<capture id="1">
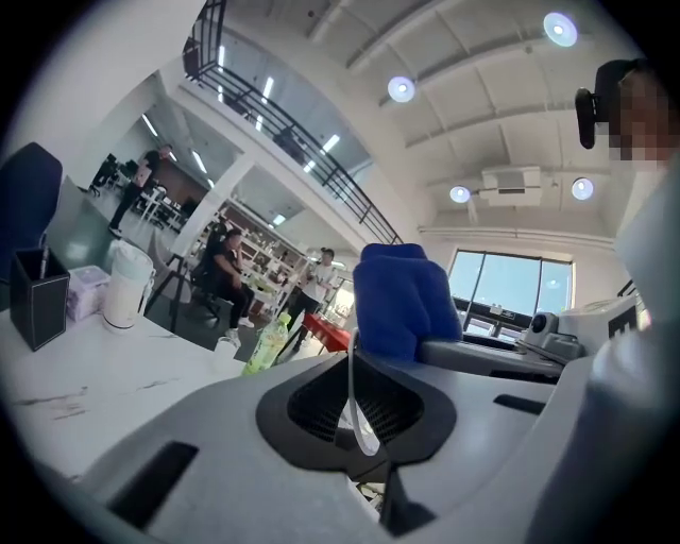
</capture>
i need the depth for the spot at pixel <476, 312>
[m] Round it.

3.5

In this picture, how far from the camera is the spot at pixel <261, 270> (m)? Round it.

2.9

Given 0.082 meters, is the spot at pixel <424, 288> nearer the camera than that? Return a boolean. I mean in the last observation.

false

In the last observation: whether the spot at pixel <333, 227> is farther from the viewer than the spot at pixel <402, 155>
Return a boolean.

false

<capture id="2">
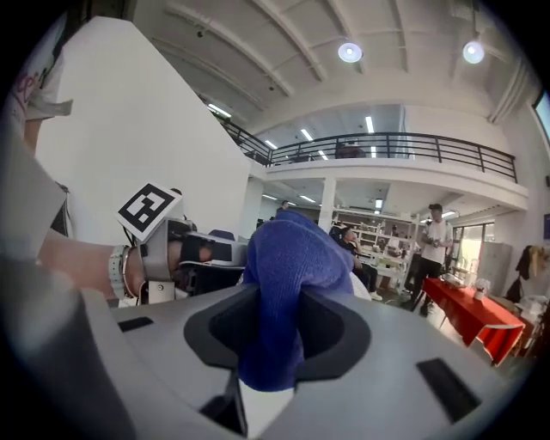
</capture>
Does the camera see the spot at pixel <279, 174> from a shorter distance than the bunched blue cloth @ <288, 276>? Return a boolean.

false

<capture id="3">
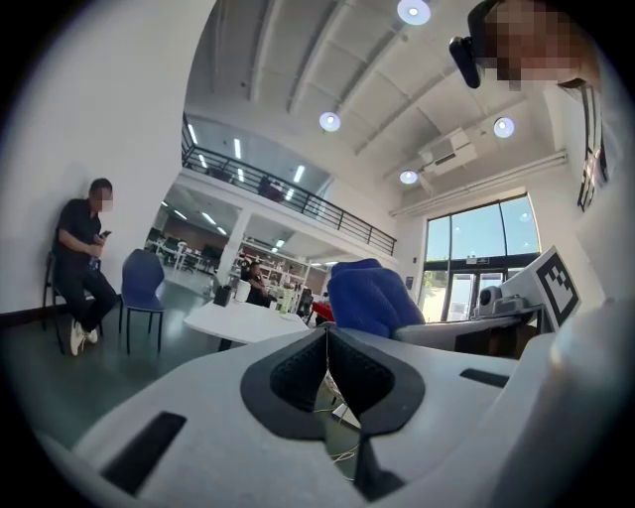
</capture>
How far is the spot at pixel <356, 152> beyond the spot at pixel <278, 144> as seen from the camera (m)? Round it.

1.0

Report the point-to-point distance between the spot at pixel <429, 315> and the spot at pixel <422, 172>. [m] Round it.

4.4

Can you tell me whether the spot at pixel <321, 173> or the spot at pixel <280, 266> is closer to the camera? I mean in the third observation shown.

spot at pixel <280, 266>

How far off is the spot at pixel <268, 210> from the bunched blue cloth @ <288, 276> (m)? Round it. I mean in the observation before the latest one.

7.5

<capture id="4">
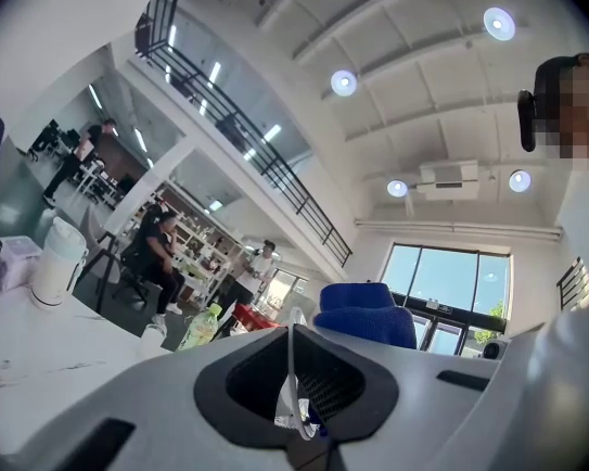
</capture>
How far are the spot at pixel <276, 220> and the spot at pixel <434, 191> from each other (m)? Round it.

4.1

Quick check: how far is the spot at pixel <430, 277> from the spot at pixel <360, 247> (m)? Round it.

2.4

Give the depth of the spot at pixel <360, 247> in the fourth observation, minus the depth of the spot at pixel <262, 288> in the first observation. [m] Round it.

1.5

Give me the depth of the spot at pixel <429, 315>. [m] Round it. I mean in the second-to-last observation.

3.8

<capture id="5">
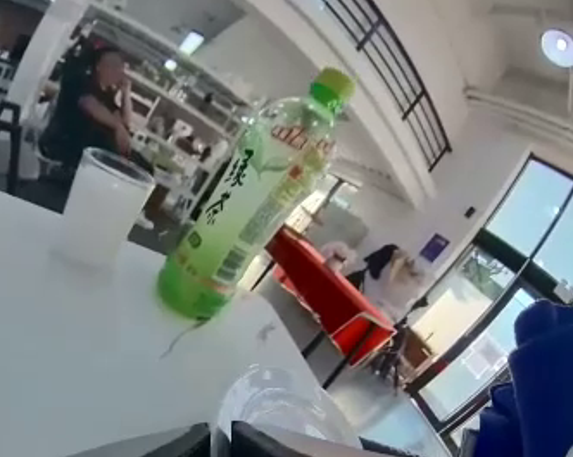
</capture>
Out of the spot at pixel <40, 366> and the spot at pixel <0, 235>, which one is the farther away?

spot at pixel <0, 235>

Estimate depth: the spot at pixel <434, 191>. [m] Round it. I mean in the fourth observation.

3.6

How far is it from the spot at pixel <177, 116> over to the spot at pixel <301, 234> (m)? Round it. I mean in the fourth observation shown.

3.5

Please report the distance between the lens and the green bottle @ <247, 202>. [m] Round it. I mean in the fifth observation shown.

0.2

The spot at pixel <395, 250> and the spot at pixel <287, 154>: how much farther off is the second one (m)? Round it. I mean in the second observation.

2.5

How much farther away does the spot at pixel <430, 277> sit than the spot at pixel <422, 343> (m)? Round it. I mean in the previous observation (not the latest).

0.9

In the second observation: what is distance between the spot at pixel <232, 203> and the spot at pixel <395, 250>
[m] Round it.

3.4

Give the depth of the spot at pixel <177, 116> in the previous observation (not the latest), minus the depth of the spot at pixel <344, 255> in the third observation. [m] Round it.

-3.4

